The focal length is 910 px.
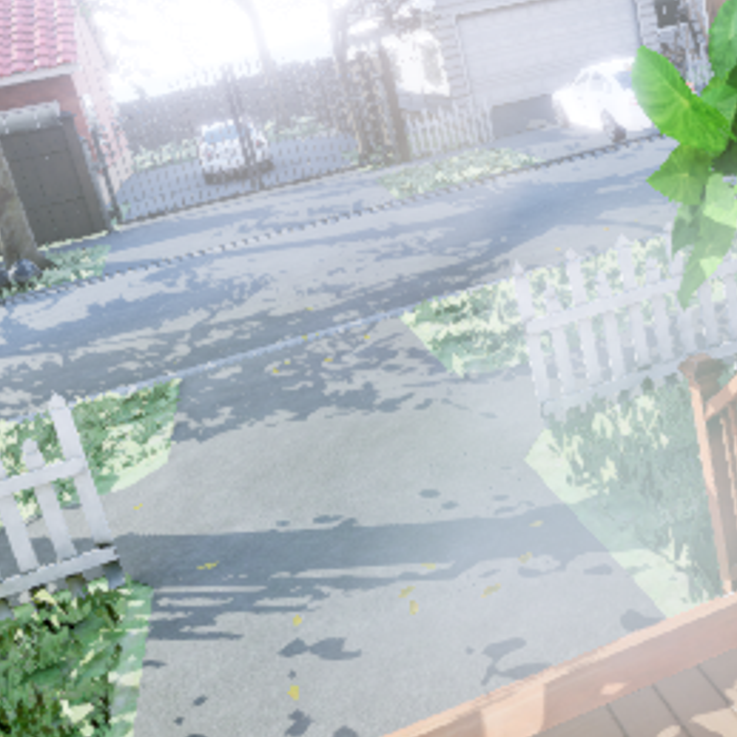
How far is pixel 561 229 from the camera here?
470 inches

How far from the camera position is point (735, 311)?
611 centimetres

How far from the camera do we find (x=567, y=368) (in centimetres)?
601

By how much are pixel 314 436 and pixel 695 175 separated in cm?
440

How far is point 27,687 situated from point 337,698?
5.60ft

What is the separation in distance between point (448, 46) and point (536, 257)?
12899mm

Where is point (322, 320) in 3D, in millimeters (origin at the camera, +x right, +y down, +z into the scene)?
(-455, -624, 10672)

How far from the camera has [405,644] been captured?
445 cm

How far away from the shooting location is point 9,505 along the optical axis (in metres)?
5.68

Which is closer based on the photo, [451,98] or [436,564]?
[436,564]

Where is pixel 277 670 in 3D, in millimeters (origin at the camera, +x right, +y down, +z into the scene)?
(-372, 1346, 4584)

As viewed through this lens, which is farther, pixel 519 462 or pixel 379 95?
pixel 379 95

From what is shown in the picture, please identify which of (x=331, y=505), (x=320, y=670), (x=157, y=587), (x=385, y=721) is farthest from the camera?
(x=331, y=505)

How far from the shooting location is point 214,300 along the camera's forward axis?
12787mm

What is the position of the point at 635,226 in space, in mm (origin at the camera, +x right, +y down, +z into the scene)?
(3457, -1849, 11180)

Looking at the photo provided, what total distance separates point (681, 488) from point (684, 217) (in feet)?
6.22

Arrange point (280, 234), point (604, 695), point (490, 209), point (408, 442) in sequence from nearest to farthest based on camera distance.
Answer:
point (604, 695)
point (408, 442)
point (490, 209)
point (280, 234)

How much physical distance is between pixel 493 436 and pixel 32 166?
16067mm

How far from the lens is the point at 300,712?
4241mm

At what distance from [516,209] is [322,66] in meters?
19.2

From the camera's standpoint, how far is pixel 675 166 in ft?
11.3

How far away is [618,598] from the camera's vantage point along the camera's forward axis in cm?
427

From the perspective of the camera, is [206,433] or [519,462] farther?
[206,433]
